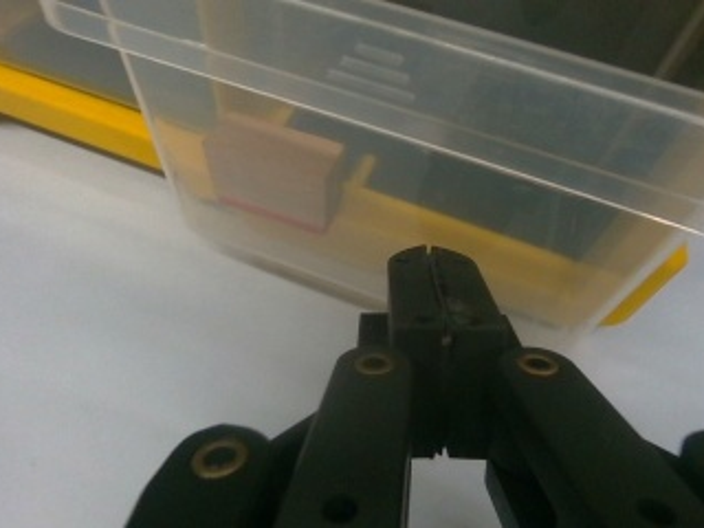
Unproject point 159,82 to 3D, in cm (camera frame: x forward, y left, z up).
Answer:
(11.9, 4.7, 4.4)

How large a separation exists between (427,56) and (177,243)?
0.119m

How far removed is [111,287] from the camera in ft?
0.522

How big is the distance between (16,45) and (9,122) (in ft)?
0.139

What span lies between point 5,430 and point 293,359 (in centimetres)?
7.8

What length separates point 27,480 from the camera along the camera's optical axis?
0.126 metres

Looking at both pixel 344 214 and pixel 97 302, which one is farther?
pixel 97 302

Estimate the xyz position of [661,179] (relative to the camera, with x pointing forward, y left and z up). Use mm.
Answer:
(80, -54, 15)

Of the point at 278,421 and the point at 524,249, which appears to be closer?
the point at 524,249

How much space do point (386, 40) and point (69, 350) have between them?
0.418 ft

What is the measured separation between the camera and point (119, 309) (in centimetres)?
15.5

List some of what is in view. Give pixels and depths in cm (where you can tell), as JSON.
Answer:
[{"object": "clear plastic drawer", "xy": [443, 133]}, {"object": "small tan block", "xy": [278, 170], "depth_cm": 12.8}]

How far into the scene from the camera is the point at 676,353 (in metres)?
0.156

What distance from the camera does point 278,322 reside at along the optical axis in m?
0.155

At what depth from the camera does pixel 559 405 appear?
0.202ft

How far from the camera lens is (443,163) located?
105 millimetres

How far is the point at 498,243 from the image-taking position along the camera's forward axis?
0.345 feet

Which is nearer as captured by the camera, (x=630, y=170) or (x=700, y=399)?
(x=630, y=170)
